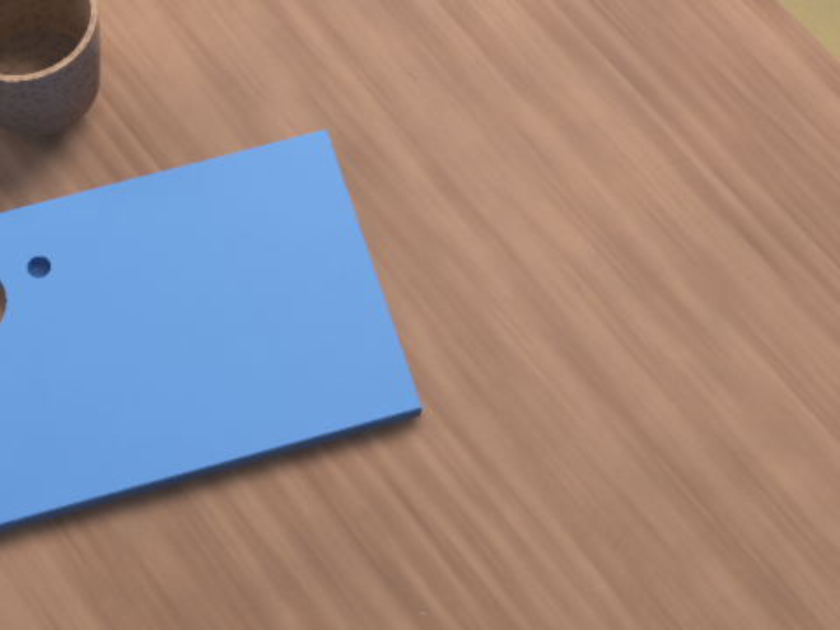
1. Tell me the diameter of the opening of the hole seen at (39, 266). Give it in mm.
9 mm
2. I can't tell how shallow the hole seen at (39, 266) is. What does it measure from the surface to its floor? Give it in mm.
6 mm
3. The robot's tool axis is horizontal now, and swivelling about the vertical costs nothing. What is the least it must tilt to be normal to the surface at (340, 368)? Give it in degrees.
90 deg
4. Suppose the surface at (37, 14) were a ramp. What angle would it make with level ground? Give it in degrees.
83 deg
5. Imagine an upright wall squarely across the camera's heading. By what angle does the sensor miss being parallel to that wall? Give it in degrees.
66 deg
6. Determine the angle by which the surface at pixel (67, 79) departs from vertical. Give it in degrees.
4 deg
